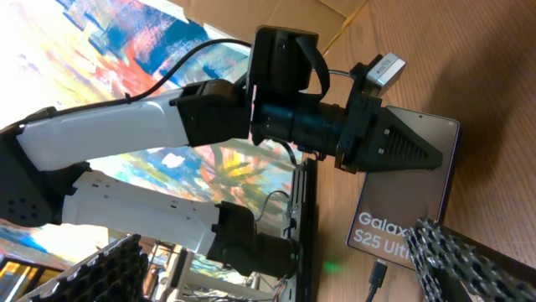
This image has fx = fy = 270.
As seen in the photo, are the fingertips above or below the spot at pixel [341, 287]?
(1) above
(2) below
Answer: (1) above
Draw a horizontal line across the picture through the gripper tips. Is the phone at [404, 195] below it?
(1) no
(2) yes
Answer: (1) no
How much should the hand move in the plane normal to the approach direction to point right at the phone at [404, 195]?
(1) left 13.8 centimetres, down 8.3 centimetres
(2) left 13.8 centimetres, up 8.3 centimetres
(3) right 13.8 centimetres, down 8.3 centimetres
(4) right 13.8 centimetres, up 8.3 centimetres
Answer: (3) right 13.8 centimetres, down 8.3 centimetres
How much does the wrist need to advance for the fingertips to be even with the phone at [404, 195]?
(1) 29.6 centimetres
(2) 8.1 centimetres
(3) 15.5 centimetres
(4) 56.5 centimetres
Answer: (3) 15.5 centimetres
